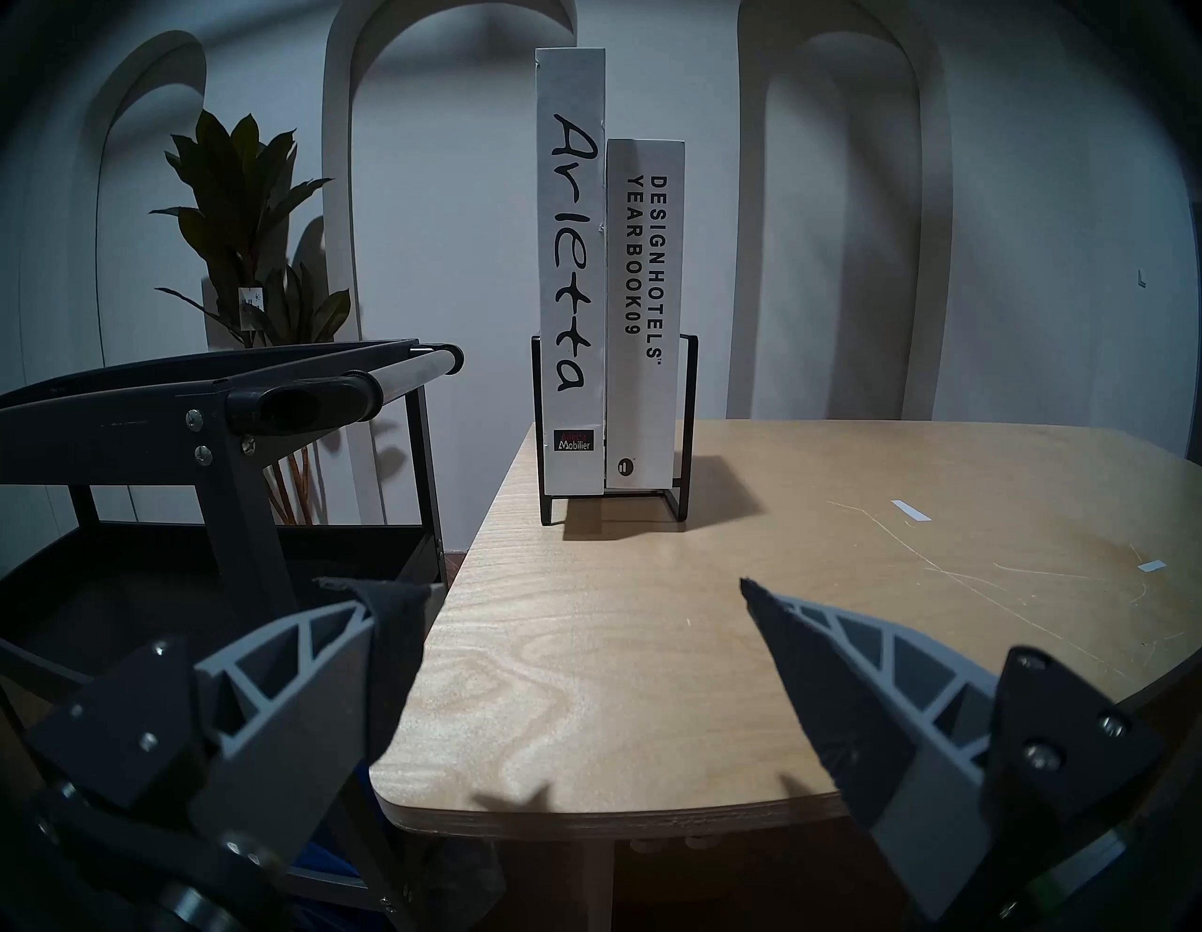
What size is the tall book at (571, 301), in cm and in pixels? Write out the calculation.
Physical span ≈ 26.9 cm
Edges: (570, 47), (572, 495)
Span in pixels = sqrt((572 - 570)^2 + (495 - 47)^2) = 448 px
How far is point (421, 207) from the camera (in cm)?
147.0
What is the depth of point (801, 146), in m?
1.433
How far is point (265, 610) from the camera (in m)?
0.255
